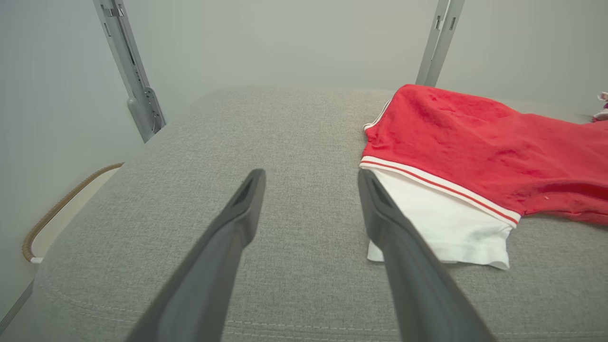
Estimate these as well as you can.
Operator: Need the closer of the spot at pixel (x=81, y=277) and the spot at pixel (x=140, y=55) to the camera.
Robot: the spot at pixel (x=81, y=277)
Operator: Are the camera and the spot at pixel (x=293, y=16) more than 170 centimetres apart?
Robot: no
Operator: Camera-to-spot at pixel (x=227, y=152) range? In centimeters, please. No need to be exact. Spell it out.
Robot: thirty centimetres
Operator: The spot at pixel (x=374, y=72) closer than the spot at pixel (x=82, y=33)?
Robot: no
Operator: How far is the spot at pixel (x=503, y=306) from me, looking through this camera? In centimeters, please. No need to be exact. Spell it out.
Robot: eighteen centimetres
